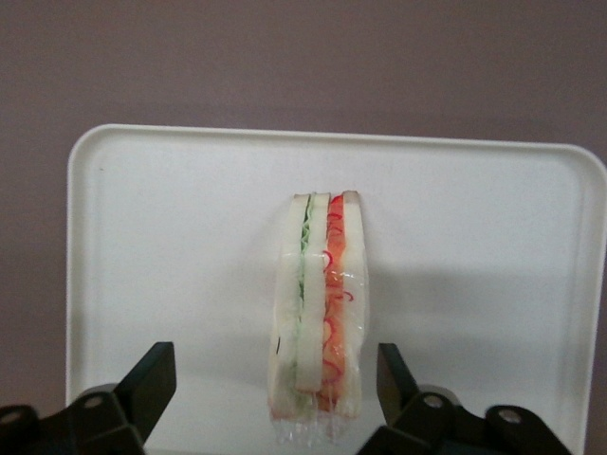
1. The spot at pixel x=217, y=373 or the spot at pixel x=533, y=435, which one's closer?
the spot at pixel x=533, y=435
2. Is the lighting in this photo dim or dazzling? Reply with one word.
Dim
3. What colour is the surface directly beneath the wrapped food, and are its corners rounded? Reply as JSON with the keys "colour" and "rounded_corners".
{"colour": "white", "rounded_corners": true}
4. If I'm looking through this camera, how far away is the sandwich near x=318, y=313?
approximately 18.7 centimeters
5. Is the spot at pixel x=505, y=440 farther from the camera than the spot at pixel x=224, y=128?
no
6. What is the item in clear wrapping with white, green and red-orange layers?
It is a sandwich wrapped in clear plastic.
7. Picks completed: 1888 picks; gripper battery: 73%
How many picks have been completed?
1888 picks have been completed.
